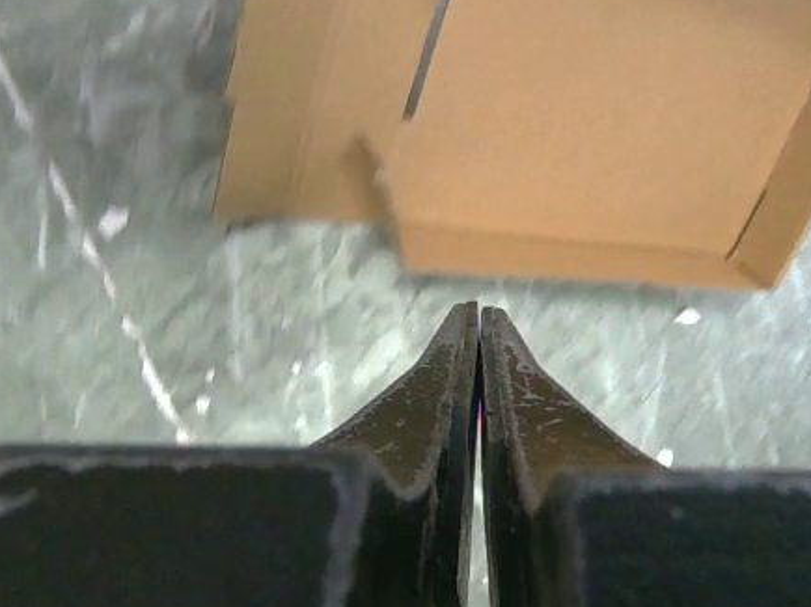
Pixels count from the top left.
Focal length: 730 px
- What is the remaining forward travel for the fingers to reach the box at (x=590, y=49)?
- 0.14 metres
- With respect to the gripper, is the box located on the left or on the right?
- right
